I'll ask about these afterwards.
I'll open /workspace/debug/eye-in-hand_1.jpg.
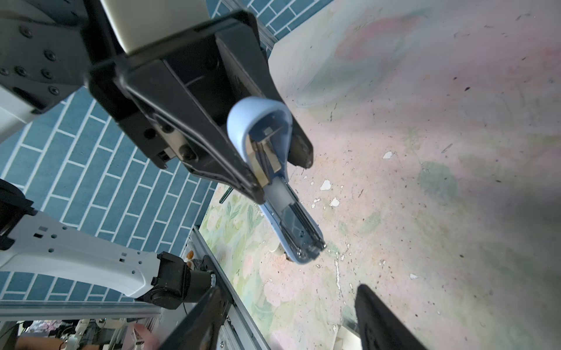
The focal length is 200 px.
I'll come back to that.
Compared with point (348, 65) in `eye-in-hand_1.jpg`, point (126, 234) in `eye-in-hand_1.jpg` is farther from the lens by twenty-four centimetres.
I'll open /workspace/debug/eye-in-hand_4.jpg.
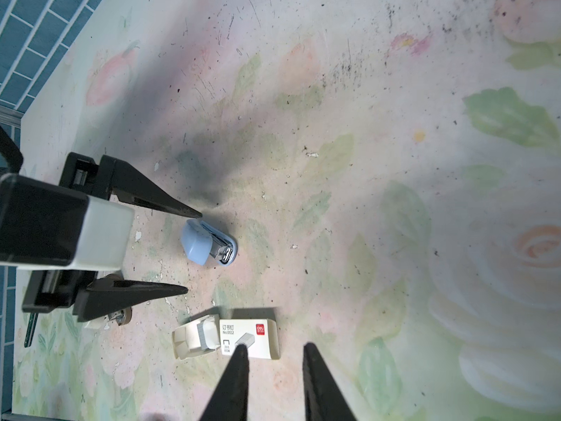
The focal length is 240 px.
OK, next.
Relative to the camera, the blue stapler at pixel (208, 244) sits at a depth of twenty-one centimetres.
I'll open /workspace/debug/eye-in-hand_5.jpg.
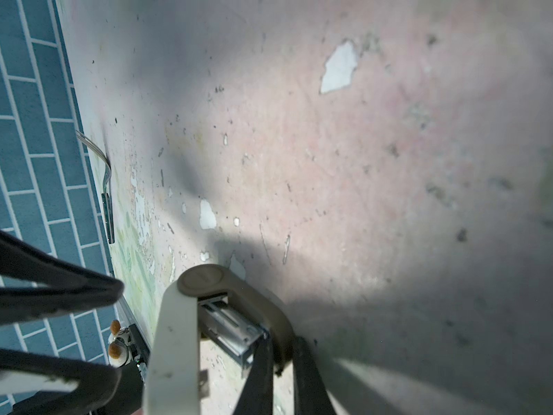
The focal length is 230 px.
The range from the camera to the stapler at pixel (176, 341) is nine centimetres.
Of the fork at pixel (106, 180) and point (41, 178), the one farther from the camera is point (41, 178).
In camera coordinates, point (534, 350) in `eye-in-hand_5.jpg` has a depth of four centimetres.
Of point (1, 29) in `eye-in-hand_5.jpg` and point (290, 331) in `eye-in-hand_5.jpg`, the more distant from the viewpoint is point (1, 29) in `eye-in-hand_5.jpg`.
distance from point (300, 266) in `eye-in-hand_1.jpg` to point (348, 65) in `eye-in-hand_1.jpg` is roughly thirty-six centimetres
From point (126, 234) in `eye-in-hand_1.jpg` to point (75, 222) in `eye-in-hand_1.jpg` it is twelve centimetres.
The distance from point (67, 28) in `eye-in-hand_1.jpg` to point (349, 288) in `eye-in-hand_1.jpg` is thirty-two centimetres.
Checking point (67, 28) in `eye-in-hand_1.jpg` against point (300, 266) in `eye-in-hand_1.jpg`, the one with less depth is point (67, 28) in `eye-in-hand_1.jpg`.
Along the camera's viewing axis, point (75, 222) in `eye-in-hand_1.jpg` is fifty-five centimetres out.
